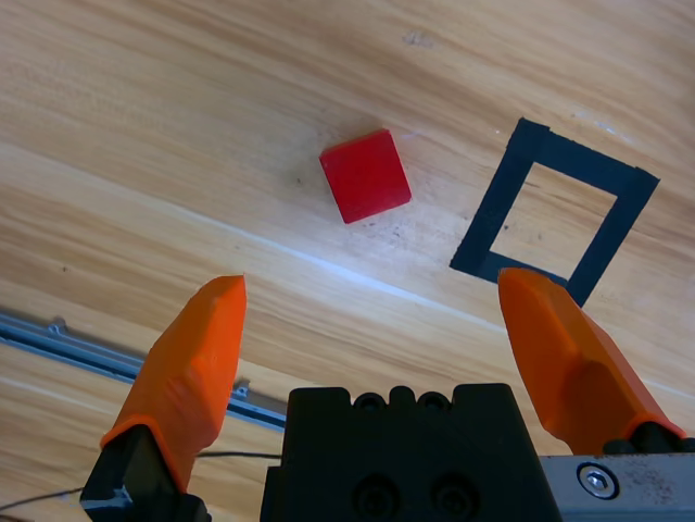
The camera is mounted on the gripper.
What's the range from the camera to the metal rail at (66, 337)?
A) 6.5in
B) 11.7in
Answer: B)
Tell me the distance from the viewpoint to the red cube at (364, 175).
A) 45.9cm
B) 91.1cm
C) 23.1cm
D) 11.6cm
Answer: C)
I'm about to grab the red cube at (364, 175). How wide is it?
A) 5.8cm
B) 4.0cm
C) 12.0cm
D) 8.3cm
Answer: B)
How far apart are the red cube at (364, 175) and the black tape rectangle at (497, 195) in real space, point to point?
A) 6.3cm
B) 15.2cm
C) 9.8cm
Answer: C)
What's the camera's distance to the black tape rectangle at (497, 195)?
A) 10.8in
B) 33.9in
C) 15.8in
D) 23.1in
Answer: A)
